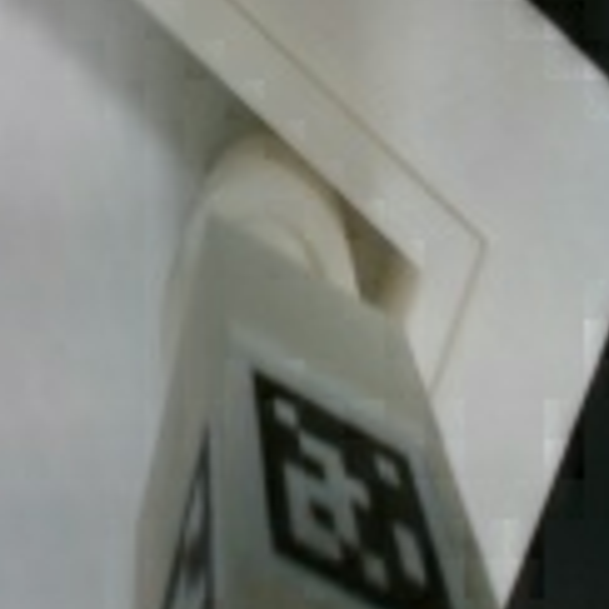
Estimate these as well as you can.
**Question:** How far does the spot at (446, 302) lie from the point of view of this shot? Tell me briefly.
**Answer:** From the viewpoint of this photo, the spot at (446, 302) is 5.1 inches away.

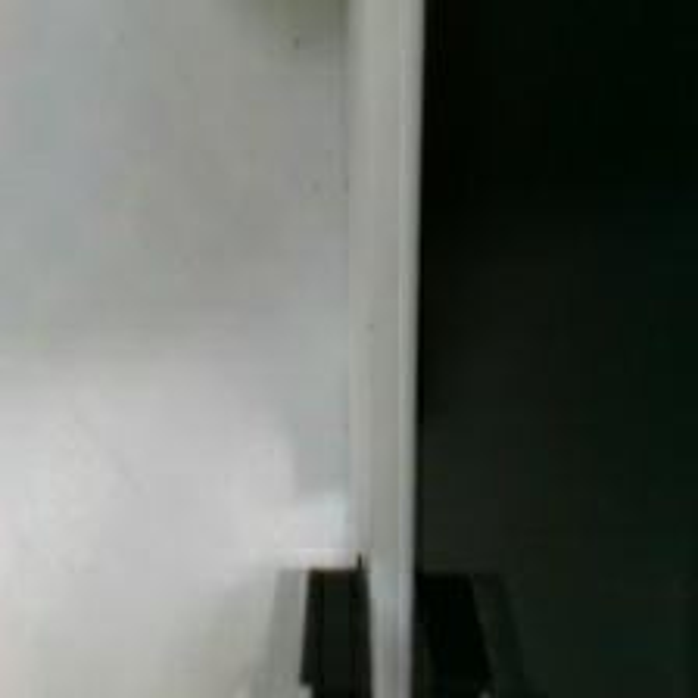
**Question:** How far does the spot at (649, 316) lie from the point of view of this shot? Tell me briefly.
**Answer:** From the viewpoint of this photo, the spot at (649, 316) is 4.5 inches away.

